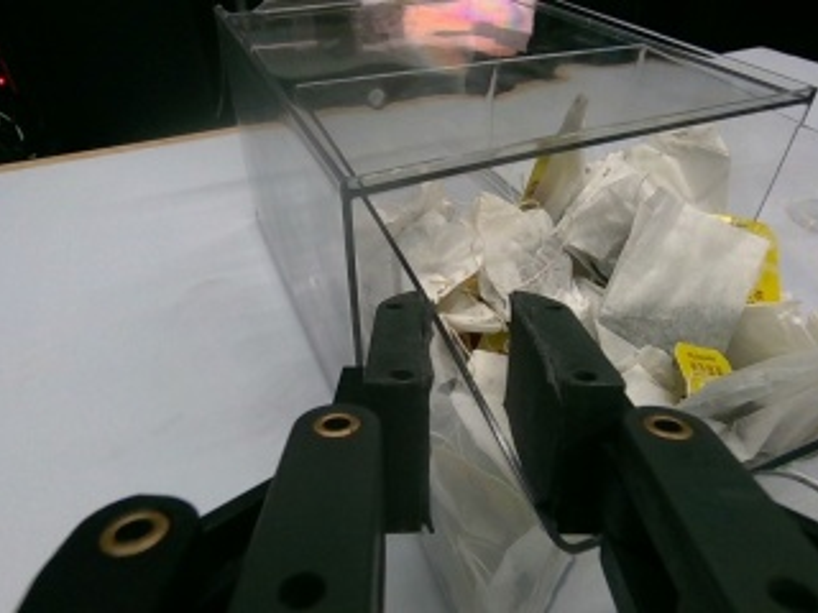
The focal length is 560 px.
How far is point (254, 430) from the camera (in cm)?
21.0
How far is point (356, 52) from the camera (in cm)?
28.5
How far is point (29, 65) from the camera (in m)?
1.604
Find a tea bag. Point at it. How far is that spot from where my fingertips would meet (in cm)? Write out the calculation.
Where the fingertips would meet: at (461, 343), depth: about 11.4 cm
Tea bag: at (686, 272), depth: about 17.5 cm
Ahead = object depth - fingertip depth = 17.5 - 11.4 = 6.1 cm
Right of the fingertips: about 7.7 cm
Down from the fingertips: about -1.9 cm
Total distance = sqrt(ahead^2 + right^2 + down^2) = sqrt(6.1^2 + 7.7^2 + (-1.9)^2) = 10.0 cm
